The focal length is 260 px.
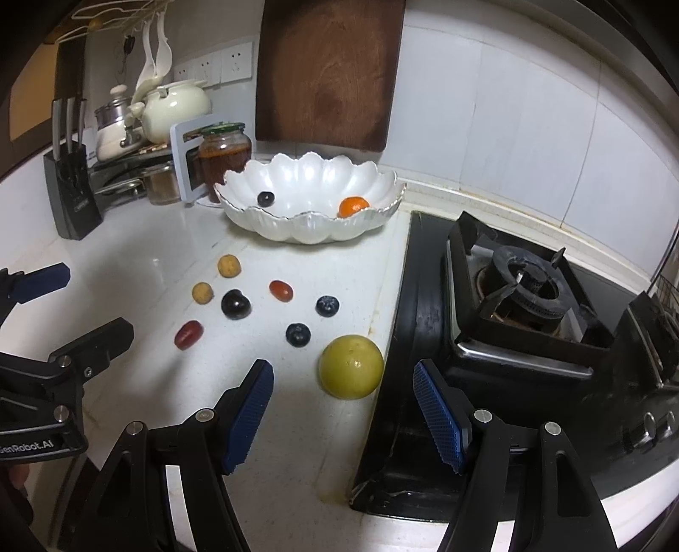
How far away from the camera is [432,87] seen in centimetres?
33.3

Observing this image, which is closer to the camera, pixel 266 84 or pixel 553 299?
pixel 553 299

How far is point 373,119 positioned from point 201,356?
0.43m

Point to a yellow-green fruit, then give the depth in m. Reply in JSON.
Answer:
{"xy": [351, 366], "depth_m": 0.168}

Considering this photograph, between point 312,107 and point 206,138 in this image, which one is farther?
point 312,107

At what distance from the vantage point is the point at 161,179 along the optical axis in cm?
39.6

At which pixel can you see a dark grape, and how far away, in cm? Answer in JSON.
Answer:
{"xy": [266, 198], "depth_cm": 39.4}

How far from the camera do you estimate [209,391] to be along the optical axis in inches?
7.13

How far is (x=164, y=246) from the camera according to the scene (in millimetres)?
327

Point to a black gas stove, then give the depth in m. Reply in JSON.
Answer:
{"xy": [525, 305], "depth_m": 0.220}

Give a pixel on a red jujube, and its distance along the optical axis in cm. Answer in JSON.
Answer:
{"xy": [188, 335], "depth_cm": 20.5}

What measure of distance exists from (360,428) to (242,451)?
12.6 cm

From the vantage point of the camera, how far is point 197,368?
19.5cm

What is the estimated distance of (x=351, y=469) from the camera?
5.86 inches

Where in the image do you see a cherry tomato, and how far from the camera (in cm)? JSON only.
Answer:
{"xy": [280, 291], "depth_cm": 25.8}

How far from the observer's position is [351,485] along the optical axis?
0.14m

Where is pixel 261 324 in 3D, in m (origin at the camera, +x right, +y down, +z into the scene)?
(-0.078, 0.030, 0.238)

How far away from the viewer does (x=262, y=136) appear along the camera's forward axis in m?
0.45

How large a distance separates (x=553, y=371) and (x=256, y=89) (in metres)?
0.65

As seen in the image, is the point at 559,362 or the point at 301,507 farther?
the point at 559,362

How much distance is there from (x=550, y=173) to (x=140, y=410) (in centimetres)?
69.1

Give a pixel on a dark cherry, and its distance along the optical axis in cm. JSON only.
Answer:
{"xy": [235, 304], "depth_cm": 22.8}

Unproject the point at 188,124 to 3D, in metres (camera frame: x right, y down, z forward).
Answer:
(-0.278, -0.299, 0.335)
